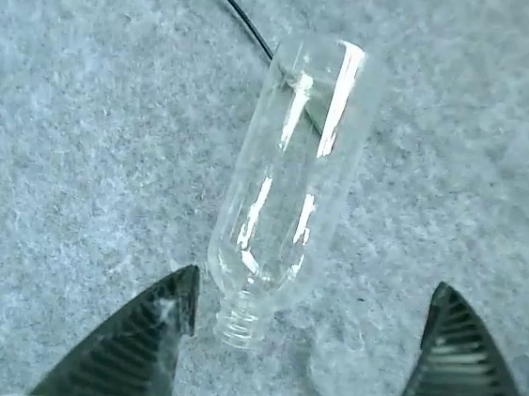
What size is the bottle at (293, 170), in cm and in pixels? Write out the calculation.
Real size ≈ 13.5 cm
Edge pixels: (240, 347), (334, 39)
Size in the image = √((334 − 240)² + (347 − 39)²) = 322 px
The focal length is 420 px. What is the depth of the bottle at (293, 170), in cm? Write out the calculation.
Distance = focal length × real size ÷ size in the image = 420 × 13.5 ÷ 322 = 17.6 cm
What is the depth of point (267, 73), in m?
0.181
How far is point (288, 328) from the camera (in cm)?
17.4
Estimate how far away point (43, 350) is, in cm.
17.8
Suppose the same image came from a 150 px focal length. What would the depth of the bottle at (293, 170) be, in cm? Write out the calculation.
Distance = focal length × real size ÷ size in the image = 150 × 13.5 ÷ 322 = 6.3 cm
